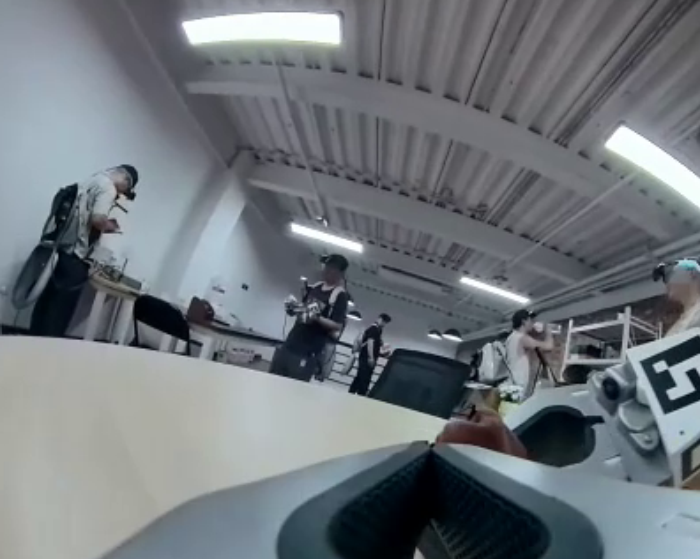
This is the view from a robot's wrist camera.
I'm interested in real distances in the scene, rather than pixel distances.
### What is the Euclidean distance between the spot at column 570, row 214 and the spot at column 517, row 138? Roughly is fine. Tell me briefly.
Estimated: 1.4 m.

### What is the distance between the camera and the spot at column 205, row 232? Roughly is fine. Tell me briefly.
It's about 3.6 m away.

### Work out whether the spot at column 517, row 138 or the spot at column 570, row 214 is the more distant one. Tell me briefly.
The spot at column 570, row 214 is farther.

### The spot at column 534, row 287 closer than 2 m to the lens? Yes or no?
no

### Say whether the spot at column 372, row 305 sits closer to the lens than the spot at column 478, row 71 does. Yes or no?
no

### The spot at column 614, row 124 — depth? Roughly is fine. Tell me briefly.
1.3 m or so.

